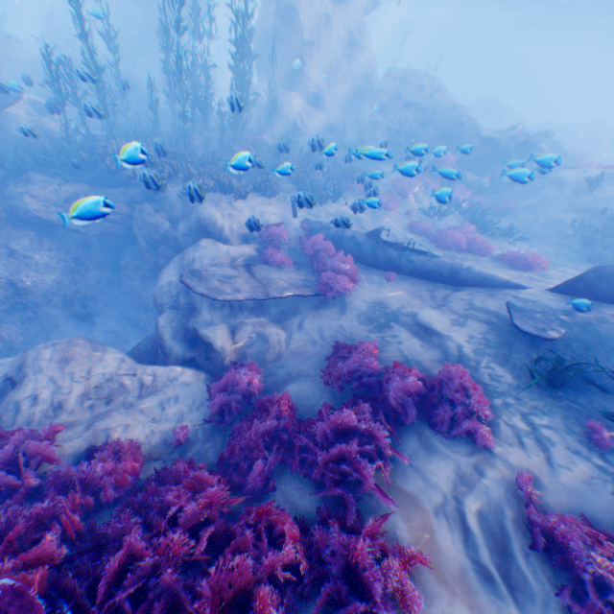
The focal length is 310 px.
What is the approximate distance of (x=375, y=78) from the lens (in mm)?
23297

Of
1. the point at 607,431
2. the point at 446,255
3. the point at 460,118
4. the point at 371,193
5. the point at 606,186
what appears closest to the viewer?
the point at 607,431

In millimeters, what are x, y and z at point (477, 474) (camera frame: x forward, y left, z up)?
(4457, -2472, -2430)

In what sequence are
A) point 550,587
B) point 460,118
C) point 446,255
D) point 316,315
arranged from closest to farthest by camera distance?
point 550,587, point 316,315, point 446,255, point 460,118

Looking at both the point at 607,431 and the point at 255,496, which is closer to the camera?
the point at 255,496

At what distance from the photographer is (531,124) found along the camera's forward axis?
33.2 m

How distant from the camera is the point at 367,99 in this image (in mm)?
20828

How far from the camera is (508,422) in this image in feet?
16.6

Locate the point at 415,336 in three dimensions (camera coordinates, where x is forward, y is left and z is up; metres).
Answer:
(7.17, -2.54, -0.68)

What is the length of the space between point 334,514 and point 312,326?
4.79 meters

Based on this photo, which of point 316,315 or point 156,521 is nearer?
point 156,521

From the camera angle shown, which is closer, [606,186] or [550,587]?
[550,587]

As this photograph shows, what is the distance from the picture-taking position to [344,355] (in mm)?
6598

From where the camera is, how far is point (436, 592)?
11.3 feet

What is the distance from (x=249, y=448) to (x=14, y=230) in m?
12.7

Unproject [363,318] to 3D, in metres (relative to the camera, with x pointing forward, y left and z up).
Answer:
(8.16, -1.49, -0.29)

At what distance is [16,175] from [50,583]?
14942 mm

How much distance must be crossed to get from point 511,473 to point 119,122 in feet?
81.4

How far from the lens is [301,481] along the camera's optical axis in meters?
4.71

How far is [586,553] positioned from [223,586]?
399cm

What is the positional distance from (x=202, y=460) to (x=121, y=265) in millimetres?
11465

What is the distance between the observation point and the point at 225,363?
24.8 ft

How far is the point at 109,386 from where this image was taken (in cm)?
678
